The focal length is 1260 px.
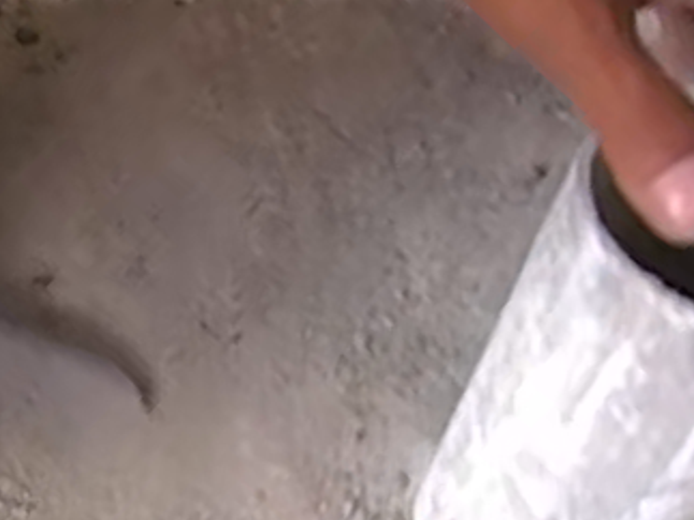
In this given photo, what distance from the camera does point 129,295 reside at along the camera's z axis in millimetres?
534

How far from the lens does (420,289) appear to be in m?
0.558

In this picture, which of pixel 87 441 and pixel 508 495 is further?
pixel 87 441

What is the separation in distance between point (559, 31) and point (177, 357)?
271 mm

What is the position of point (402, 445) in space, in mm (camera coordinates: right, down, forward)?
(22, 74, 501)

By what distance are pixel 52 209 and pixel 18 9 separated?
0.437 ft

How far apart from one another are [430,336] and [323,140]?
0.121 m

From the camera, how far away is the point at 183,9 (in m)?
0.647

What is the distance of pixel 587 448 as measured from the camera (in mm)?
364

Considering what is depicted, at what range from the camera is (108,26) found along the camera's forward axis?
0.631 m

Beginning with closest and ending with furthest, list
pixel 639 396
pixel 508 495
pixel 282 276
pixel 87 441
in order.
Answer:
pixel 639 396 → pixel 508 495 → pixel 87 441 → pixel 282 276

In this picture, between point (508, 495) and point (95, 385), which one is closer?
point (508, 495)

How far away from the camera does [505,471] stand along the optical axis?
397 mm

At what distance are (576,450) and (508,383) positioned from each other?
31 millimetres

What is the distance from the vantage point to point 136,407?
1.611 ft

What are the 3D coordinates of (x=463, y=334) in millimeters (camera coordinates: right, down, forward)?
(49, 32, 547)

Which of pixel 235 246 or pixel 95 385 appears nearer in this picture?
pixel 95 385

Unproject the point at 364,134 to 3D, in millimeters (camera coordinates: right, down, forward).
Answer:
(8, -61, 612)

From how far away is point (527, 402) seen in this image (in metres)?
0.379

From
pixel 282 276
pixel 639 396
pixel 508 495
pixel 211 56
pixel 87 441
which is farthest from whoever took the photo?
pixel 211 56

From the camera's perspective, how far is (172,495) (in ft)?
1.560

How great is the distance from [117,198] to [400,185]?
5.23 inches

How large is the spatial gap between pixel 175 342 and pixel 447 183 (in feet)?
0.516
